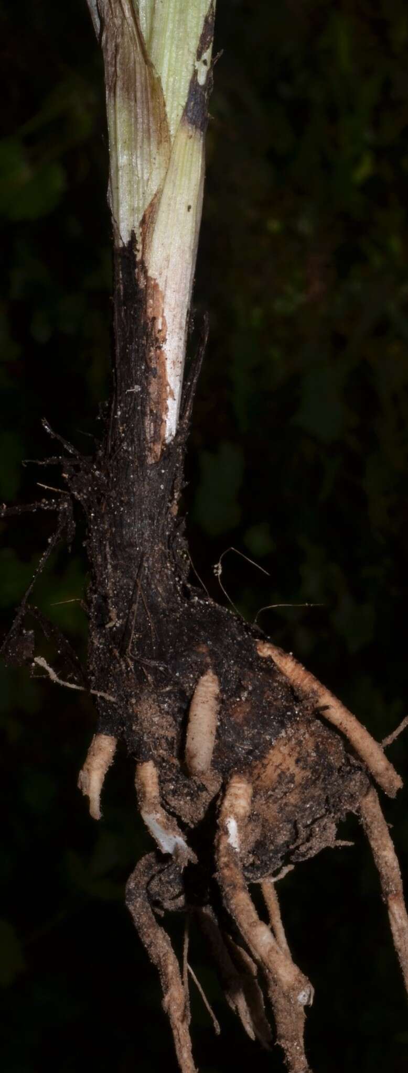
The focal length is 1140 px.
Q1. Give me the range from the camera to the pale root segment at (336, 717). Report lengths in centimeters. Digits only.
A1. 17.1

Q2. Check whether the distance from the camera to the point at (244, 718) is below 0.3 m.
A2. Yes

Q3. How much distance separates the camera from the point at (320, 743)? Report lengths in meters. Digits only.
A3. 0.171

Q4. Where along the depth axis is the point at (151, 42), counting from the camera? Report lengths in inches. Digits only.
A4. 6.2

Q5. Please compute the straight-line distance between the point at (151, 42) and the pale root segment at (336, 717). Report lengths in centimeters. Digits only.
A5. 10.0

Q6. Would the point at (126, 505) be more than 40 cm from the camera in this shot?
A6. No

